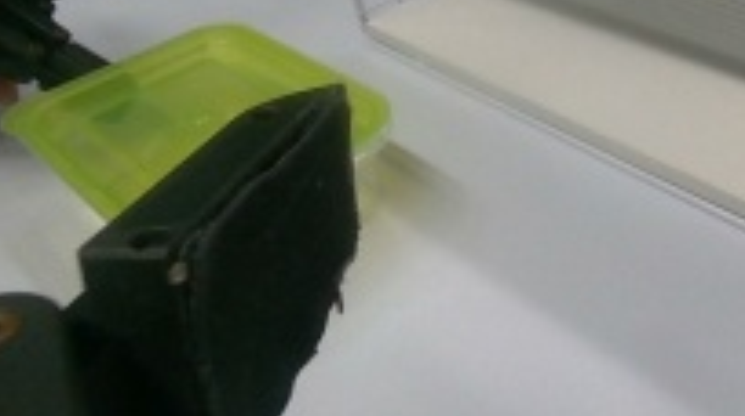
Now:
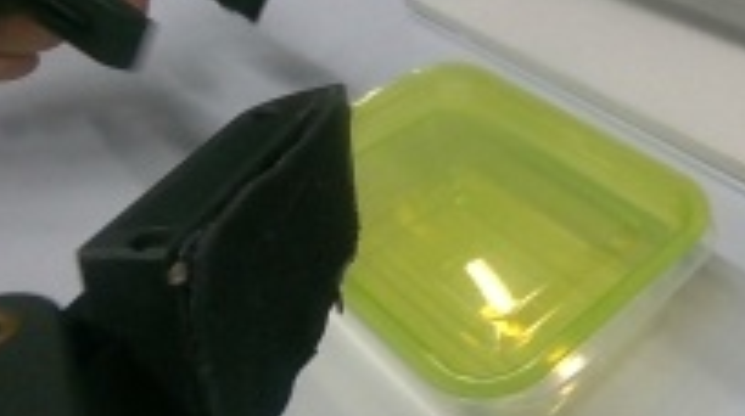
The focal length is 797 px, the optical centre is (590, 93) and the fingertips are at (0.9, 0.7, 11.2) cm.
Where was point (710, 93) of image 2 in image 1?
[662, 108]
